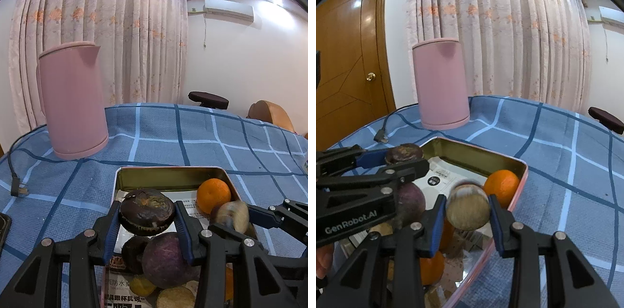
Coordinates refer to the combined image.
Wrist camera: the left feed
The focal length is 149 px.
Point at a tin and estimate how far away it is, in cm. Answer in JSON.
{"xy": [169, 173], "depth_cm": 20.0}
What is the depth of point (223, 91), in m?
2.040
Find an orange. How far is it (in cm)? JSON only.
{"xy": [214, 195], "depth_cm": 16.6}
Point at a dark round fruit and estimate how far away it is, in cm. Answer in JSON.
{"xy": [146, 214], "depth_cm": 9.8}
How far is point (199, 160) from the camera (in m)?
0.285
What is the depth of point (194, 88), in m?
2.246
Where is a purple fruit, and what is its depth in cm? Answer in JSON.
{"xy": [166, 260], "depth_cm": 8.4}
